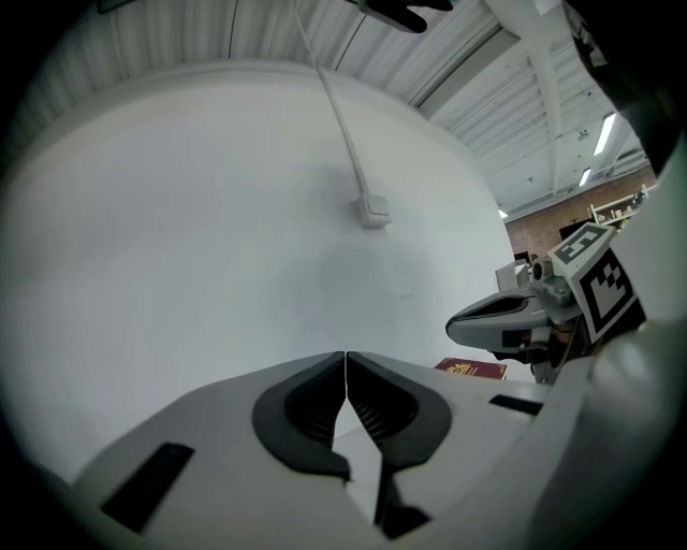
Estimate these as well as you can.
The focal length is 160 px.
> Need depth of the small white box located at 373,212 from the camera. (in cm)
~41.2 cm
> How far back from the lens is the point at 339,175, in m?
~0.444 m
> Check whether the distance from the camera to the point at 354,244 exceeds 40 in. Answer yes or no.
No
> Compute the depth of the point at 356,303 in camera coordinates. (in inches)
~15.4 in
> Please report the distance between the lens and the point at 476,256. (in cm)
~75.0 cm
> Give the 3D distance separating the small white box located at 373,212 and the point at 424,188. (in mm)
~421 mm
